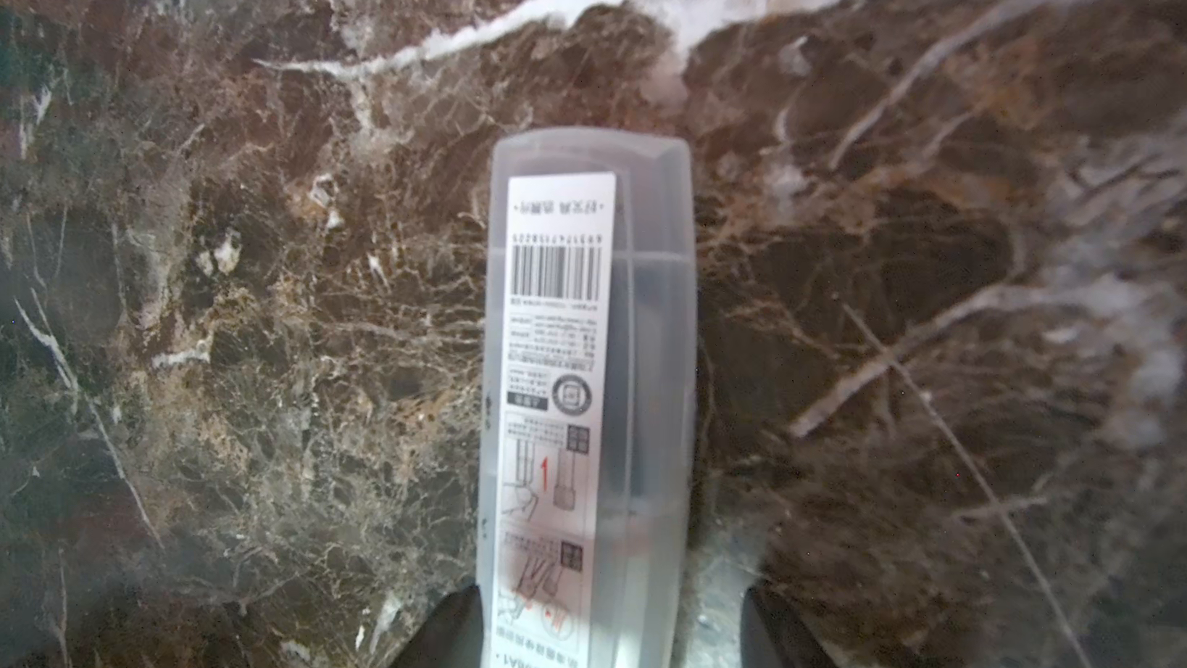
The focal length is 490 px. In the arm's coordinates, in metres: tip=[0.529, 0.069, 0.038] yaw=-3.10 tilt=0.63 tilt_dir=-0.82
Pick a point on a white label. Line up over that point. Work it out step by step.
White label: at (558, 341)
Where the gripper would land: (610, 614)
Offset right in the image: about -0.010 m
Offset up in the image: about 0.050 m
Image right, in the arm's axes = (cos(yaw), sin(yaw)) = (cos(-3.10), sin(-3.10)) = (-0.999, -0.042)
Image up, in the arm's axes = (-sin(yaw), cos(yaw)) = (0.042, -0.999)
Move = offset right * image right + offset up * image up = -0.010 * (-0.999, -0.042) + 0.050 * (0.042, -0.999) = (0.012, -0.050) m
Goal = tip + move = (0.529, 0.069) + (0.012, -0.050) = (0.541, 0.019) m
Distance to move = sqrt(0.012^2 + (-0.050)^2) = 0.051 m
Lined up before the move (within 0.02 m)? 0.051 >= 0.02, so no
